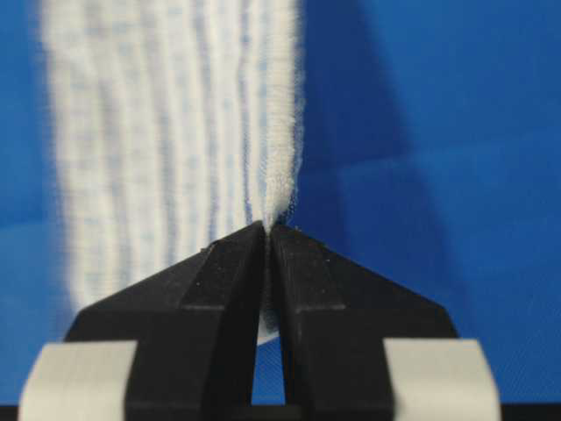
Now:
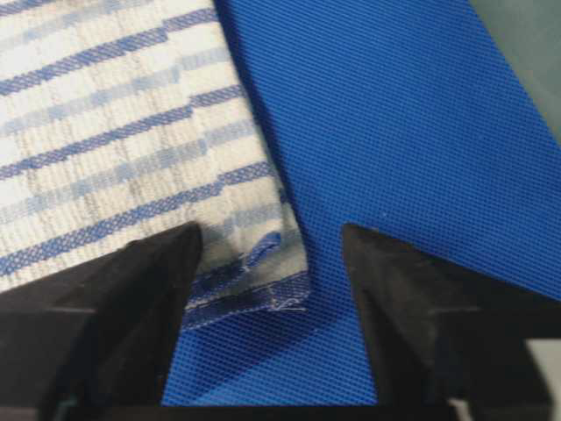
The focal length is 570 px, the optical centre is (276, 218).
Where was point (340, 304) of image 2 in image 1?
out of view
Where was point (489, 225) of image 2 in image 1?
out of view
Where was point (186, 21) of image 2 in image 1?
out of view
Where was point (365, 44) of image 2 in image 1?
out of view
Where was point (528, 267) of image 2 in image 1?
out of view
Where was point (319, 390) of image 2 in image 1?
out of view
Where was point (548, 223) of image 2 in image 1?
out of view
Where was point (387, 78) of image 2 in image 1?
out of view
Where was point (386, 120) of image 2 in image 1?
out of view
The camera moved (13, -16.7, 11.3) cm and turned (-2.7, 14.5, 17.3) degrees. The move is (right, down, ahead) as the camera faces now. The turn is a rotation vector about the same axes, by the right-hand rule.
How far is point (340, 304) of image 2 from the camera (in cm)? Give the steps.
In image 1: out of view, so can't triangulate
Estimated depth ~ 17.2 cm
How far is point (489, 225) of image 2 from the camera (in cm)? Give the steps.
In image 1: out of view, so can't triangulate
Estimated depth ~ 18.0 cm
